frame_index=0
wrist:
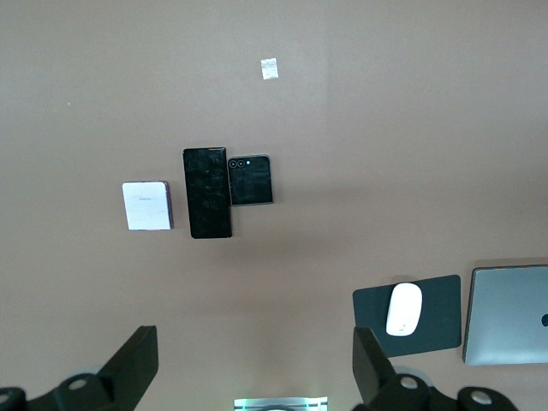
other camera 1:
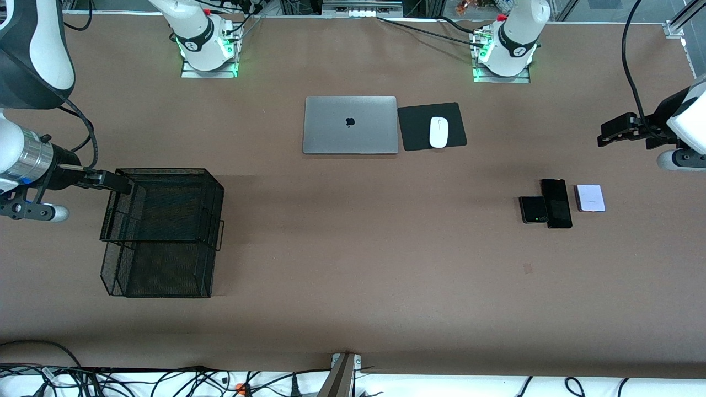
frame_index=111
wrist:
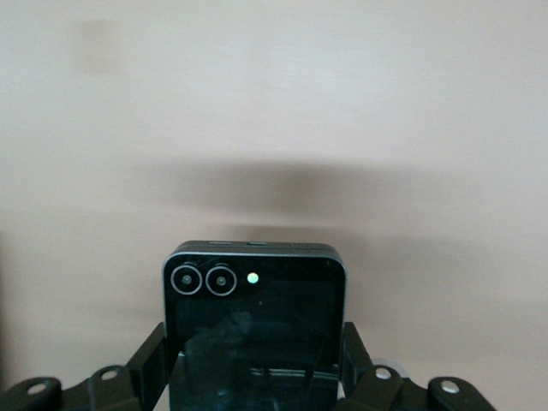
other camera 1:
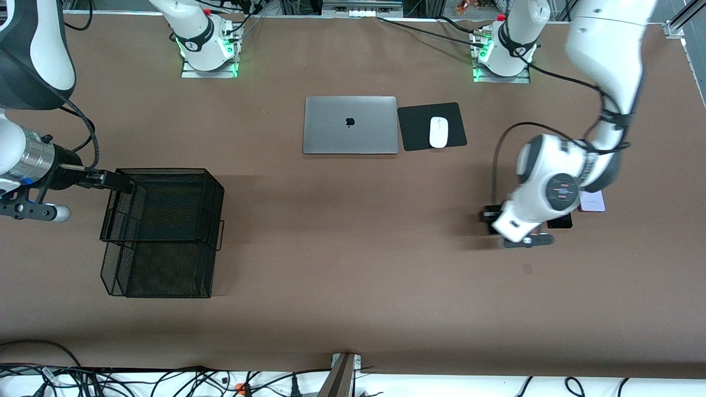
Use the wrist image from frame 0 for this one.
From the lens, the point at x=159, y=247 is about 60.1 centimeters away.
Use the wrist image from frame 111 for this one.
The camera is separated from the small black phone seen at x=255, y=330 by 13.5 centimeters.
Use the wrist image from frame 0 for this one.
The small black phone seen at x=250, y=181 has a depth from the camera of 56.6 centimeters.
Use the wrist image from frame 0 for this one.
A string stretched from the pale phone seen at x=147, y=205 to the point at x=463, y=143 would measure 54.7 centimeters.
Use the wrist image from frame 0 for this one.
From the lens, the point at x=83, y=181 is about 56.8 centimeters away.
